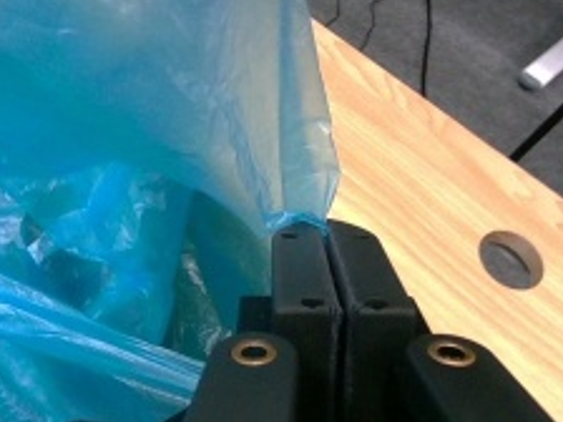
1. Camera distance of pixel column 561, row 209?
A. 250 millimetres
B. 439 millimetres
B
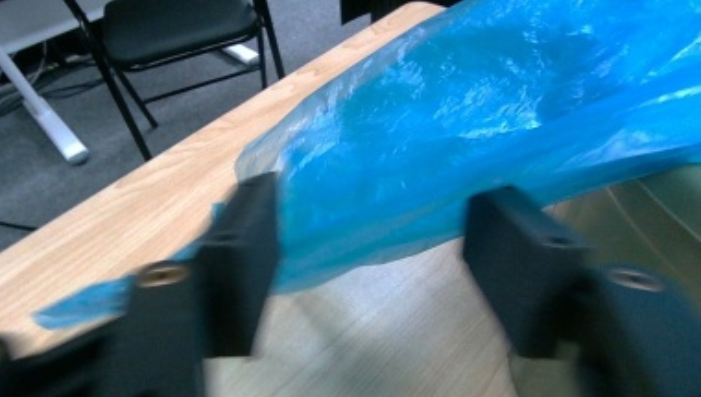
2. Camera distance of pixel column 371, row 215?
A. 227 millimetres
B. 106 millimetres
B
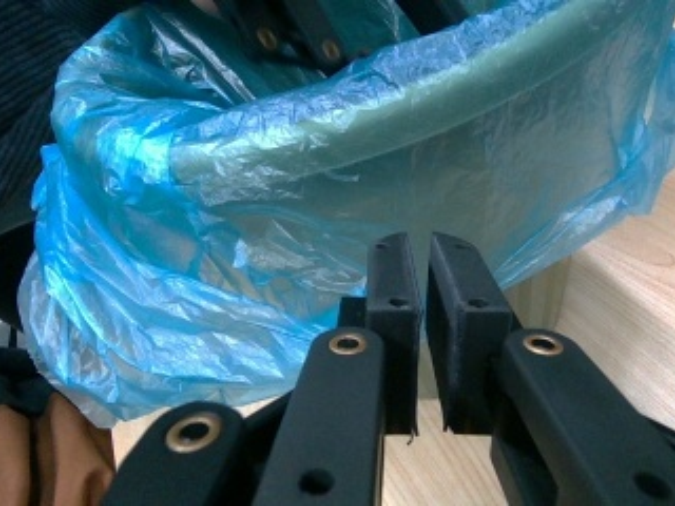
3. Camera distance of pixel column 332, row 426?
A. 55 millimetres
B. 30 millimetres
A
